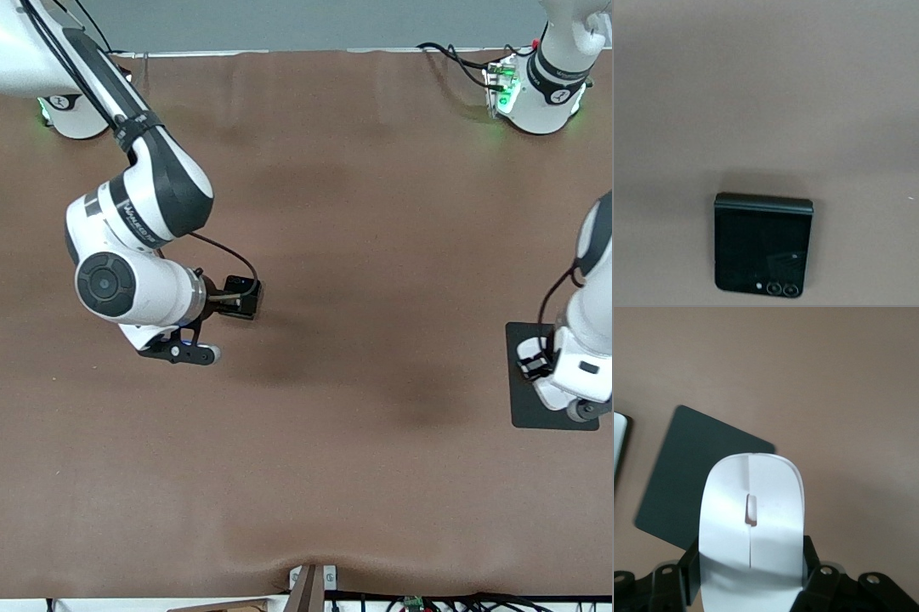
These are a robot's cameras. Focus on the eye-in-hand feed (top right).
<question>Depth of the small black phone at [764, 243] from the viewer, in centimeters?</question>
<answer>30.6 cm</answer>
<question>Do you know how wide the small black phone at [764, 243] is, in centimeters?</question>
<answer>6.9 cm</answer>
